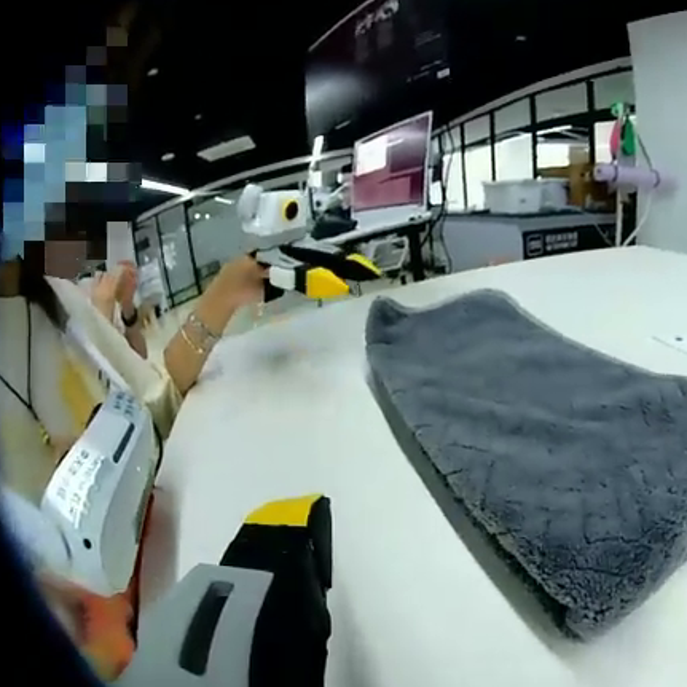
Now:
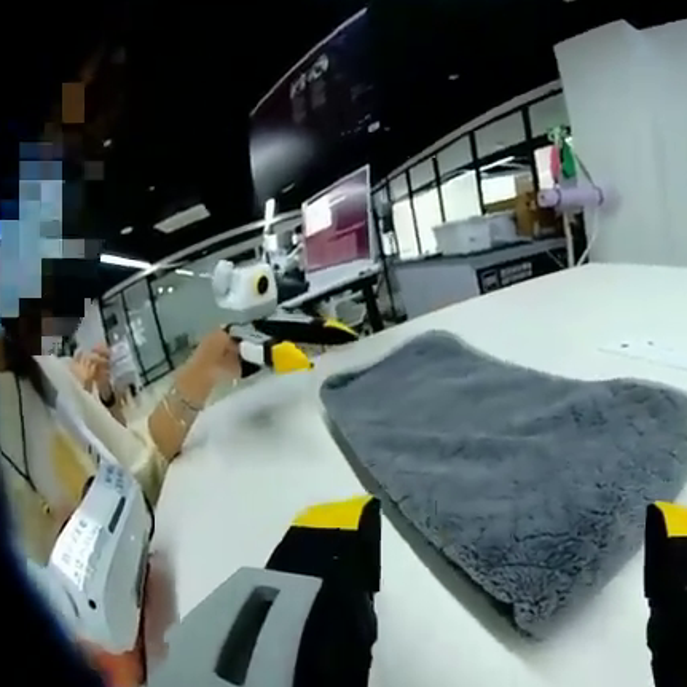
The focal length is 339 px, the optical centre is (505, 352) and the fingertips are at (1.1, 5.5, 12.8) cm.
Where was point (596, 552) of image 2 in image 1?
[661, 562]
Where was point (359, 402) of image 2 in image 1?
[407, 356]
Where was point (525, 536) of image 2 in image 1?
[596, 538]
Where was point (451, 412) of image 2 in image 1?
[509, 383]
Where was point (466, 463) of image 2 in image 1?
[526, 443]
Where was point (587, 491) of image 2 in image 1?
[659, 496]
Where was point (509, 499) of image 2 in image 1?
[575, 492]
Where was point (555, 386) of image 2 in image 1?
[617, 372]
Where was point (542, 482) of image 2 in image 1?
[611, 478]
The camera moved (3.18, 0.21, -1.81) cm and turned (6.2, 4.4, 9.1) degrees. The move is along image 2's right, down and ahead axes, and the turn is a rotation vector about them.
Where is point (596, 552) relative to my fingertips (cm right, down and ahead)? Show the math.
In image 1: (661, 562)
Lens distortion: too large to triangulate
Estimated depth ~ 12.5 cm
Right of the camera ~ 4.0 cm
Down from the camera ~ 8.7 cm
From the fingertips = (right, down, depth) - fingertips = (4.0, 8.7, 12.5) - (1.1, 5.5, 12.8) = (2.9, 3.2, -0.3) cm
Between the fingers? no
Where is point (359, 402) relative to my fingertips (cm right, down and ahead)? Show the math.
In image 1: (407, 356)
Lens distortion: too large to triangulate
Estimated depth ~ 31.2 cm
Right of the camera ~ -14.5 cm
Down from the camera ~ 5.0 cm
From the fingertips = (right, down, depth) - fingertips = (-14.5, 5.0, 31.2) - (1.1, 5.5, 12.8) = (-15.6, -0.5, 18.4) cm
Between the fingers? no
